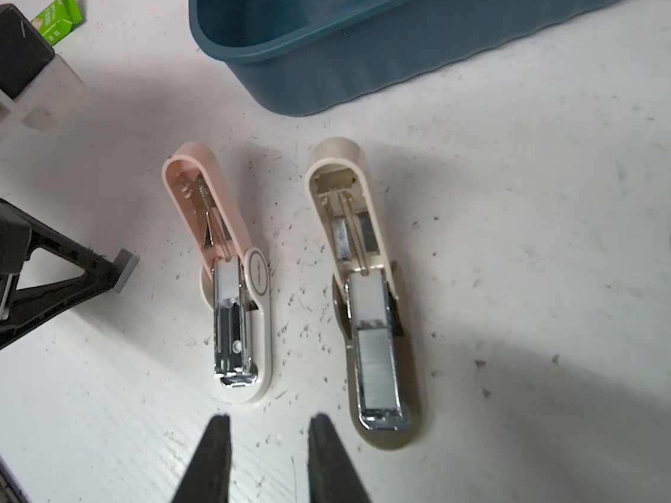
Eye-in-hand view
Find the depth of the surface at (205, 260). Measure in centimeters.
~18.9 centimeters
From the camera, how far is the surface at (598, 449)? Measure in centimeters.
~15.7 centimeters
Depth of the silvery strip seen at (378, 373) from the viewer? Measure in centimeters.
~16.6 centimeters
Depth to the surface at (31, 347), please. Measure in centimeters.
~23.7 centimeters
